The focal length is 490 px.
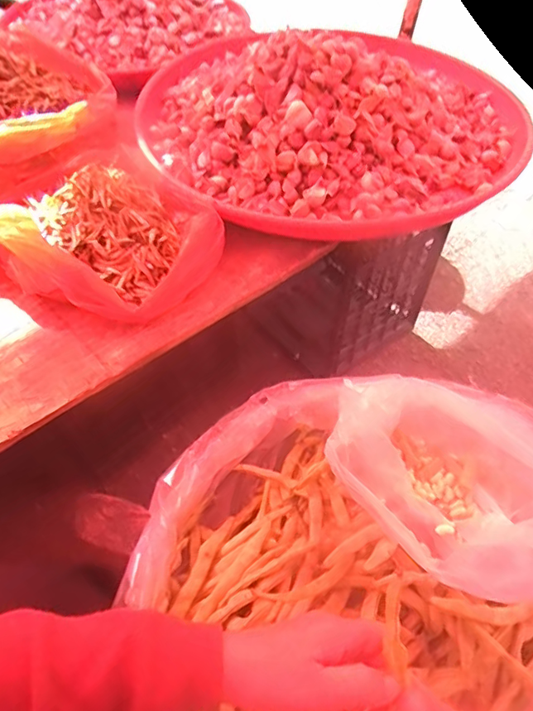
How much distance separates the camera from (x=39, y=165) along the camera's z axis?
67.1cm

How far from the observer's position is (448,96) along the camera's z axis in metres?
0.86

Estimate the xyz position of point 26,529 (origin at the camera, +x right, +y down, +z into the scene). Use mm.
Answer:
(-455, 331, 925)

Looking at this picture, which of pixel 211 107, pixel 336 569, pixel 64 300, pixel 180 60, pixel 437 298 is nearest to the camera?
pixel 336 569

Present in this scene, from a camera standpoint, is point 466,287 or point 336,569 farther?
point 466,287

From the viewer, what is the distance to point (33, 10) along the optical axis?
3.722 ft

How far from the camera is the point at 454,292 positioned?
4.227 feet

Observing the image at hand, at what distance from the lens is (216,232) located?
2.038 feet

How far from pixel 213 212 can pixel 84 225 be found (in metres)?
0.15

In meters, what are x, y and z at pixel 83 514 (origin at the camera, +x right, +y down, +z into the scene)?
(-0.218, 0.189, 0.579)

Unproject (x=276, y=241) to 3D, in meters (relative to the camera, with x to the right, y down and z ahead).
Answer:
(0.014, -0.153, 0.664)

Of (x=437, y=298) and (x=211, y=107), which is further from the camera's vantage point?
(x=437, y=298)

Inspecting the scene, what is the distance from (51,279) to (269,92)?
40.3 centimetres

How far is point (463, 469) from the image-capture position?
49.5 centimetres

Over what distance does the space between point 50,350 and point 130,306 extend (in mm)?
102

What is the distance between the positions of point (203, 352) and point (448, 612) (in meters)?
0.64

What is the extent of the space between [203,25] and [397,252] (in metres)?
0.62

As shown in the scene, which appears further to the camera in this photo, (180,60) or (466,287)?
(466,287)

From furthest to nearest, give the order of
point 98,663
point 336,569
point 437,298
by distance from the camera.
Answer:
point 437,298 → point 336,569 → point 98,663

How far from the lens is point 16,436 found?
1.637 ft

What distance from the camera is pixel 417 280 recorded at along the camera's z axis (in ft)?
3.44

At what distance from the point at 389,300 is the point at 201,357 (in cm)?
40.7

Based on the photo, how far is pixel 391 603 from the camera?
0.32 meters
